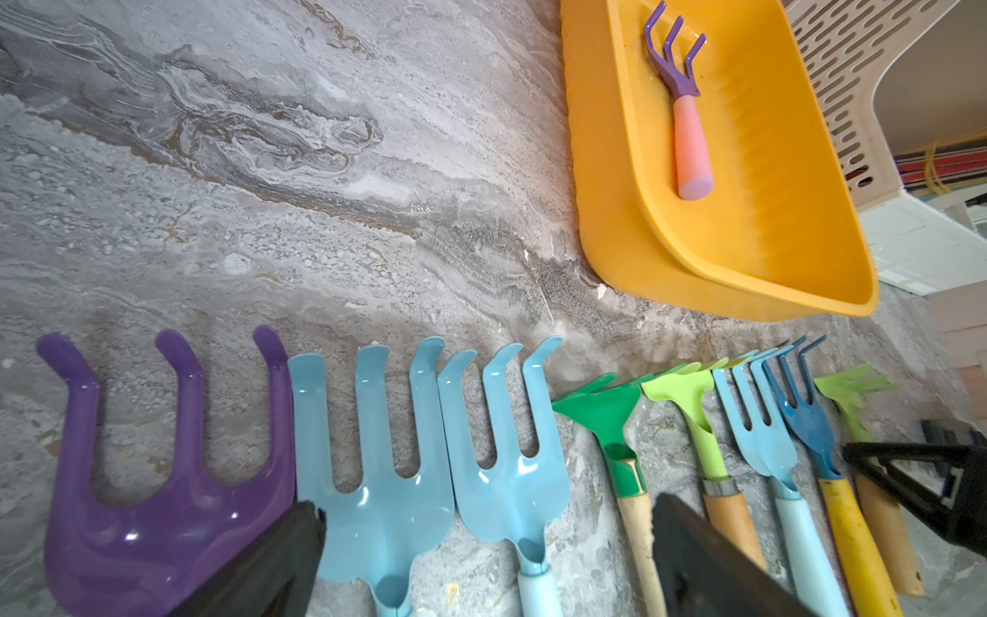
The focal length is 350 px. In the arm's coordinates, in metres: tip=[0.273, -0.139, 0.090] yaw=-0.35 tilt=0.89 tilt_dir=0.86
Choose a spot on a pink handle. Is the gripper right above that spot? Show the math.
Pink handle: at (694, 165)
Where the gripper would land: (423, 486)
Offset right in the image ~ 0.207 m
Offset up in the image ~ 0.219 m
Image right, in the arm's axes = (cos(yaw), sin(yaw)) = (cos(-0.35), sin(-0.35)) = (0.939, -0.343)
Image up, in the arm's axes = (-sin(yaw), cos(yaw)) = (0.343, 0.939)
Move = offset right * image right + offset up * image up = 0.207 * (0.939, -0.343) + 0.219 * (0.343, 0.939) = (0.269, 0.135) m
Target = tip + move = (0.273, -0.139) + (0.269, 0.135) = (0.542, -0.004) m
Distance to move = sqrt(0.269**2 + 0.135**2) = 0.301 m
Lined up (within 0.02 m)? 0.301 >= 0.02, so no
